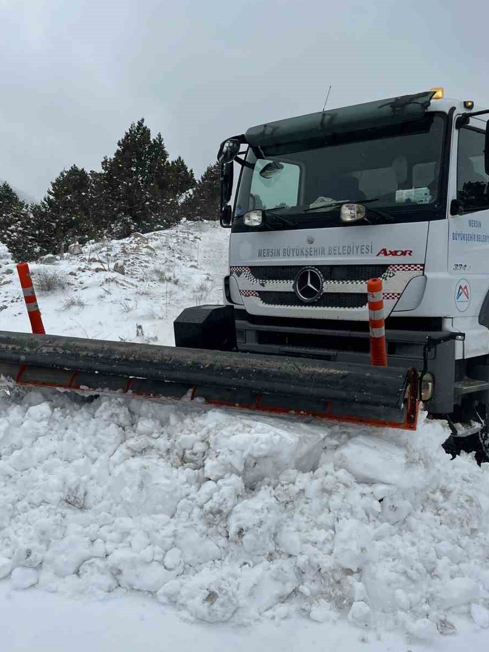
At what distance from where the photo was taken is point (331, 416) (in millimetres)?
3727

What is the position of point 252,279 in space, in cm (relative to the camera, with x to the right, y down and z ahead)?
(7, -41, 539)

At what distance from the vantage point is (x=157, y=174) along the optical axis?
2571cm

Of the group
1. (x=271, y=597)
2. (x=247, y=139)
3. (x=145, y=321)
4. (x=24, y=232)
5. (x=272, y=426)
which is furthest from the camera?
(x=24, y=232)

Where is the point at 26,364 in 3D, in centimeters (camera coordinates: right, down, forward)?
(-167, 30, 463)

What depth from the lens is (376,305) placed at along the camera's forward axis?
12.6 feet

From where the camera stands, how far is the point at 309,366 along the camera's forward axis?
3816 mm

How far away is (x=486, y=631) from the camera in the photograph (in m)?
2.92

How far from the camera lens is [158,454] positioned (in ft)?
12.0

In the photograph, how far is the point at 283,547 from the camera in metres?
3.16

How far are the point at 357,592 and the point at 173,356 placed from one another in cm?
191

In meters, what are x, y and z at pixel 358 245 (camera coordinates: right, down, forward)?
(0.87, -0.61, 4.66)

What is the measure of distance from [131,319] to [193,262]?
6.77 m

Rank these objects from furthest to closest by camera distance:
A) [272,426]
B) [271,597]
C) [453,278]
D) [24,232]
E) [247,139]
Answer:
[24,232] → [247,139] → [453,278] → [272,426] → [271,597]

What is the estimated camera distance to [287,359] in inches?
156

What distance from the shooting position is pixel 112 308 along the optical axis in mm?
12426

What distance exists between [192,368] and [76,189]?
84.3ft

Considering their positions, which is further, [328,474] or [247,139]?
[247,139]

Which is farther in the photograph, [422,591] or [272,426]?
[272,426]

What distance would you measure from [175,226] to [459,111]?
2167 centimetres

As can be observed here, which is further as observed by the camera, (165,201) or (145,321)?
(165,201)

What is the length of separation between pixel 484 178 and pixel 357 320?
4.73ft

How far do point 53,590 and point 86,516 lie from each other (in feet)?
1.41
